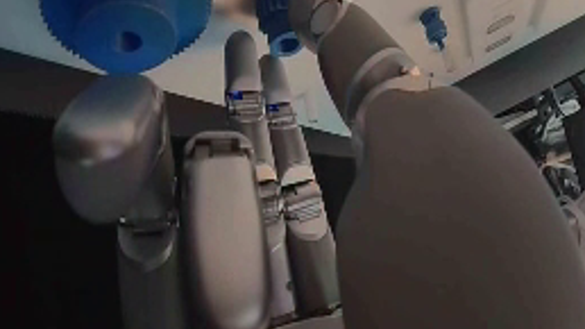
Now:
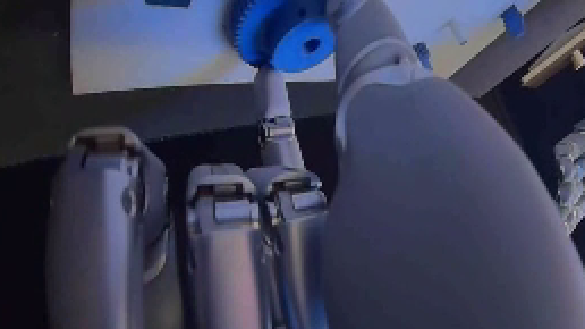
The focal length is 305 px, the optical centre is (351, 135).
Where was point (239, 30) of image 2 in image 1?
out of view
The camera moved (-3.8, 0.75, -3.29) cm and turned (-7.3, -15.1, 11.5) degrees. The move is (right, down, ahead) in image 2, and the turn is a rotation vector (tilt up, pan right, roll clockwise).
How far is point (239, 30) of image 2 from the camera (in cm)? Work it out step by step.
In image 1: out of view, so can't triangulate
Estimated depth: about 11.3 cm
